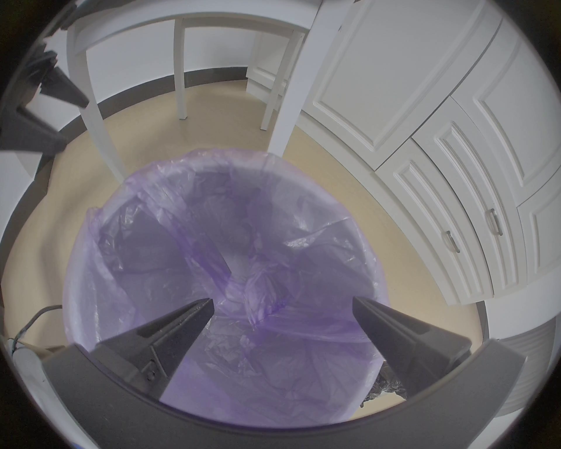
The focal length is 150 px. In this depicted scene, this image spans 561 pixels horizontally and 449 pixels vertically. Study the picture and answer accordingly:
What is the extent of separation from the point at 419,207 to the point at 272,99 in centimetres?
63.9

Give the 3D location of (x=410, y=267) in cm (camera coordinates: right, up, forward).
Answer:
(51.4, -16.5, 46.9)

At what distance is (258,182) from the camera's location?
127mm

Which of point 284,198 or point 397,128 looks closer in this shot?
point 284,198

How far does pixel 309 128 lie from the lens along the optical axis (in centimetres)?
58.4

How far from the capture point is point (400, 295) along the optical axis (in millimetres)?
400

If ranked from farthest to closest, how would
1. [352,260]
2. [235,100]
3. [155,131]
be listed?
[235,100] > [155,131] > [352,260]

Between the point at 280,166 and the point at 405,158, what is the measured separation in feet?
1.683

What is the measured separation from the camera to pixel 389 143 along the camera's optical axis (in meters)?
0.397

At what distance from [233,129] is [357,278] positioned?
601 mm

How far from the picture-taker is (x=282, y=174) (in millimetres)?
123

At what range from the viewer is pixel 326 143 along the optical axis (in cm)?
57.3

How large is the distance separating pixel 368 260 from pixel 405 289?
0.511 metres

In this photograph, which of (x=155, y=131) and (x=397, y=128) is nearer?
(x=397, y=128)

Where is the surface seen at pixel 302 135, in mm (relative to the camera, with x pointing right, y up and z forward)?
(95, 389, 596)

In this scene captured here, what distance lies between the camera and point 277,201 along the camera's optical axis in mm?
139

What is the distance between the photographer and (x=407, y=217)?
487 millimetres

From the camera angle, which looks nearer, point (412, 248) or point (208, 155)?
point (208, 155)

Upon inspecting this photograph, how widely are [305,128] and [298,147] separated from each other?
0.472 feet

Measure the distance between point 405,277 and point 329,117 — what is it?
0.658m

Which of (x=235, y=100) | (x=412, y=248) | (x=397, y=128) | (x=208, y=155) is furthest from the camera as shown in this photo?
(x=235, y=100)

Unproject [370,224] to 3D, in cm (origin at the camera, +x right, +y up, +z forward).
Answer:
(31.9, 0.3, 48.7)

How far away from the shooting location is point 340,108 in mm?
437
